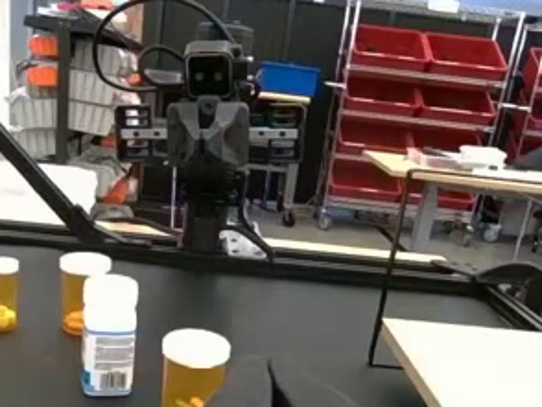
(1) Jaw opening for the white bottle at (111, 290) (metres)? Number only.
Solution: 0.037
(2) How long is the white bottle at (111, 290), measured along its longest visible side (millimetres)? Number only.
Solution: 89
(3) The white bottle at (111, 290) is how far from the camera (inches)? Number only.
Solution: 17.1
